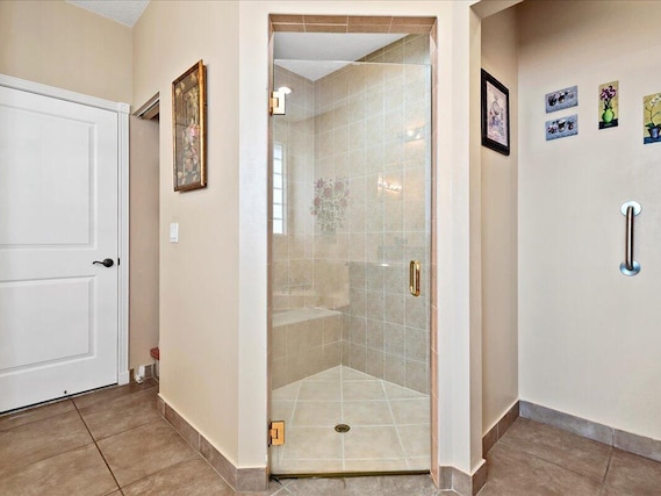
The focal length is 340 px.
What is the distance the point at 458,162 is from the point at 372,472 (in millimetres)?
1502

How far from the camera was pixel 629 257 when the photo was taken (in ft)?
5.83

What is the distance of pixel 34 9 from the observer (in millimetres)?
2334

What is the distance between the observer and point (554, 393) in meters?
2.06

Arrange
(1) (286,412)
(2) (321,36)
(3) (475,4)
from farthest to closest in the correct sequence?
(2) (321,36)
(1) (286,412)
(3) (475,4)

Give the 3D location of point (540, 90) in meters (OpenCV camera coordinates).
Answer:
(1.29, -0.97, 2.08)

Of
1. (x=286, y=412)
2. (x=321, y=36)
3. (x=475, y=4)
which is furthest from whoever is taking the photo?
(x=321, y=36)

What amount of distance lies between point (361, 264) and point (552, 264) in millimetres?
1165

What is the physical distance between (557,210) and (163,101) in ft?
8.40

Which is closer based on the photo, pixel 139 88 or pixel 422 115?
pixel 422 115

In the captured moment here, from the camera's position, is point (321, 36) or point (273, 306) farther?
point (321, 36)

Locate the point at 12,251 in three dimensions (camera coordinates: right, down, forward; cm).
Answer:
(-206, 2, 226)

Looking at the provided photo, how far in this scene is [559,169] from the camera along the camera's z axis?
6.64 feet

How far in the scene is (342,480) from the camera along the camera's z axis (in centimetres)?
161

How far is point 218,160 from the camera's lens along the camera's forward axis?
1.72 meters

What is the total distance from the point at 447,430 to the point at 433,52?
5.66 ft

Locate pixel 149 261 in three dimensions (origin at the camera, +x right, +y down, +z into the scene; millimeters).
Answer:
(-1483, 114, 2842)

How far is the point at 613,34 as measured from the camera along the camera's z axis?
71.9 inches

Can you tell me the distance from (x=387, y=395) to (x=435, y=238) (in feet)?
3.41

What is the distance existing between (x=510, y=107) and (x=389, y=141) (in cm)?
79

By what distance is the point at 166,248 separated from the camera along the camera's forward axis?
2.18 m

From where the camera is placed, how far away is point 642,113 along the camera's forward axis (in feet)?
5.70

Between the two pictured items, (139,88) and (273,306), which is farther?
(139,88)
